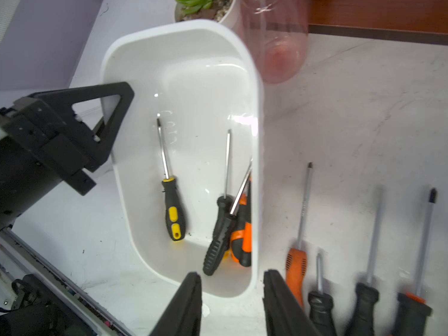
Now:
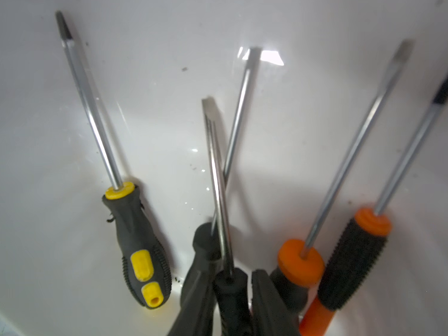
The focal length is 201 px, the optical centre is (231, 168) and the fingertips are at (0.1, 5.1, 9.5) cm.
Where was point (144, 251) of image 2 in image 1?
[174, 207]
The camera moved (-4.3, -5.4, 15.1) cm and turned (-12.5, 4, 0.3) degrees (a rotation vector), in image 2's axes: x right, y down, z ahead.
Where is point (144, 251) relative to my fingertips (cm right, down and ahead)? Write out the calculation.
Same point in image 1: (174, 207)
Lens distortion: small
With the camera's turn undone = (174, 207) rotated by (12.5, -4, -0.3) degrees = (160, 163)
Disparity in y = 163 - 251 = -88 px
Pixels from centre = 163 - 168 = -5 px
Depth = (focal length × move down - pixels from centre × move ahead) / disparity = (201 × (-5.4) - (-5) × 15.1) / (-88) = (-1085.4 - (-75.5)) / (-88) = -1009.9 / (-88) = 11.5 cm
Right of the camera ≈ -5.0 cm
Down from the camera ≈ 4.4 cm
From the fingertips = (right, down, depth) - fingertips = (-5.0, 4.4, 11.5) - (0.1, 5.1, 9.5) = (-5.1, -0.7, 2.0) cm
Between the fingers? no
